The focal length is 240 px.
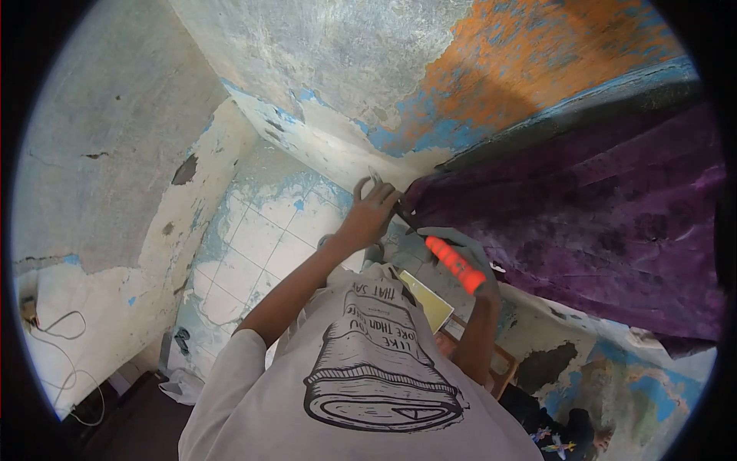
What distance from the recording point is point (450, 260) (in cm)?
31.8

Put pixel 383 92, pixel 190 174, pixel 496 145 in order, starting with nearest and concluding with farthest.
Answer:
pixel 496 145
pixel 383 92
pixel 190 174

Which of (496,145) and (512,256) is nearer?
(496,145)

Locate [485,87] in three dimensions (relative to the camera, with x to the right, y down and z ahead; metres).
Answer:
(0.146, -0.195, 0.235)

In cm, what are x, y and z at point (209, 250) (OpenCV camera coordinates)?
(-109.8, 8.5, 131.8)

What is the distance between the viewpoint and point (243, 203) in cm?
137.1

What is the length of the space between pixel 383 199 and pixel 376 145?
24.2 cm

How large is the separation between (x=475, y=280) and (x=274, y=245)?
137.3 centimetres

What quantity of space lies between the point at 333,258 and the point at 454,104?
1.089ft

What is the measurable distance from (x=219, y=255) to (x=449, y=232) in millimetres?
1536

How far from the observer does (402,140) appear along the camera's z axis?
510 millimetres

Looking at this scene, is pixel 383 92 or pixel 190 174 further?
pixel 190 174

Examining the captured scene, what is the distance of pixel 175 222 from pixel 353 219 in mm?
1120

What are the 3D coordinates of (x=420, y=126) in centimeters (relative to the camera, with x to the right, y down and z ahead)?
(9.2, -21.5, 41.3)

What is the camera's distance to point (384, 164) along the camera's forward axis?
2.332ft

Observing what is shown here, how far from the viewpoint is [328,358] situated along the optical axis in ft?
0.842

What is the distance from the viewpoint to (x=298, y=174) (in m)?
1.423

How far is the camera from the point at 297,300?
399mm

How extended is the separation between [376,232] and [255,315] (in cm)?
26.4

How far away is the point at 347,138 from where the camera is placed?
26.55 inches

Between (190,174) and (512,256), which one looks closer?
(512,256)

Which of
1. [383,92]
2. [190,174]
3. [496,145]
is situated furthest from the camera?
[190,174]

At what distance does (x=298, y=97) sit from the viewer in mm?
546
